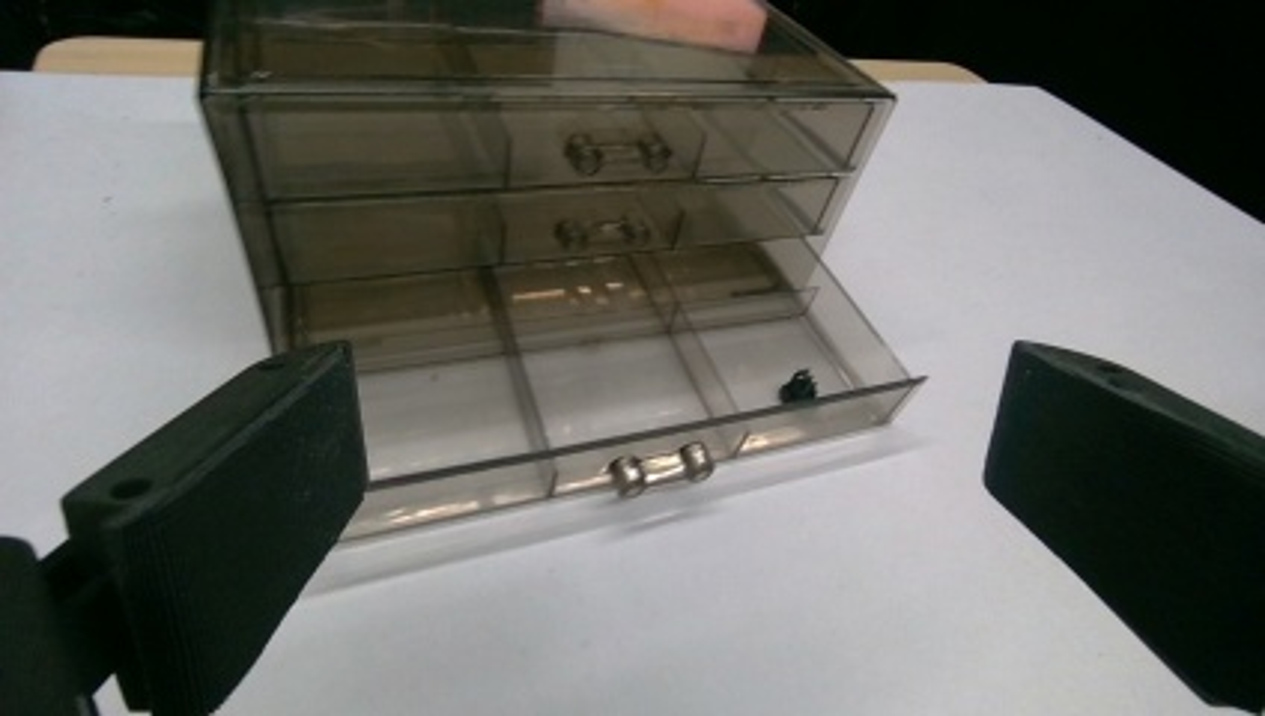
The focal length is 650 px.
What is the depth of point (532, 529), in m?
0.212
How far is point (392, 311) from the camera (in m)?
0.263
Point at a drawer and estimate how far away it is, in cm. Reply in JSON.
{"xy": [362, 237], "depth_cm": 21.1}
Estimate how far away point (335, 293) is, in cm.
25.1
